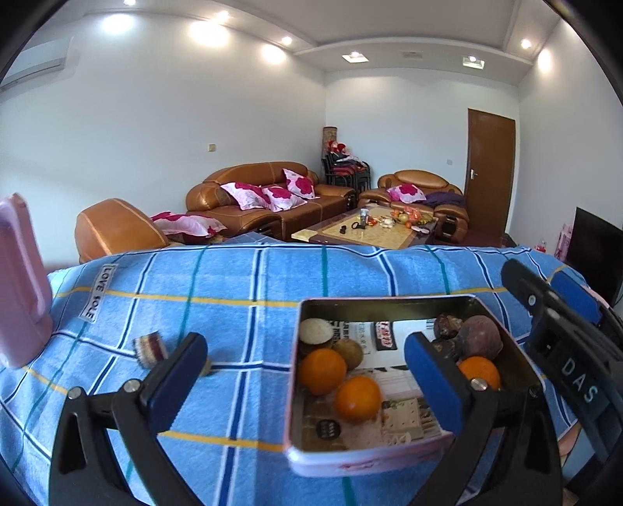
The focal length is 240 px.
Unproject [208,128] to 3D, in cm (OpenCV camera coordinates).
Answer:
(-105.7, -152.5, 216.2)

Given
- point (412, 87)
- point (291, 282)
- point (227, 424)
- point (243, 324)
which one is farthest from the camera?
point (412, 87)

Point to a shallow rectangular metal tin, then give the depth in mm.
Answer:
(393, 306), 231 mm

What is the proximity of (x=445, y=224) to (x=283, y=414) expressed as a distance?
3097 millimetres

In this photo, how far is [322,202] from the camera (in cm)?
277.4

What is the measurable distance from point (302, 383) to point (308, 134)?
4.179 metres

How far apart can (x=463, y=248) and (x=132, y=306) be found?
0.464m

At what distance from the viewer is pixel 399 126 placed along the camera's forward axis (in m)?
3.326

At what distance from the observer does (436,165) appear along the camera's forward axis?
3.250m

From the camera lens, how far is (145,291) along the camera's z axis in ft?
0.828

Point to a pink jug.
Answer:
(19, 280)

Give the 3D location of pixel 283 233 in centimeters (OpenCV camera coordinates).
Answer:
(-18.4, -29.1, 212.4)

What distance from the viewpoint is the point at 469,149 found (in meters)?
2.846

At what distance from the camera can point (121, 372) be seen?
171 millimetres

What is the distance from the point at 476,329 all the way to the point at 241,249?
0.280 m

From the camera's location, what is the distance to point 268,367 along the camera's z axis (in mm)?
203

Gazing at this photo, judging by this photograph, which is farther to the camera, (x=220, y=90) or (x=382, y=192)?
(x=382, y=192)

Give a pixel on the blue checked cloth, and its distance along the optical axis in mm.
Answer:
[233,280], 271 mm

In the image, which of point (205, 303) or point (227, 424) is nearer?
point (227, 424)

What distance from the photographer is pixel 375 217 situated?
1.846 meters

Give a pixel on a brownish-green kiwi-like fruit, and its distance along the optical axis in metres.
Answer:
(348,352), 0.189 metres
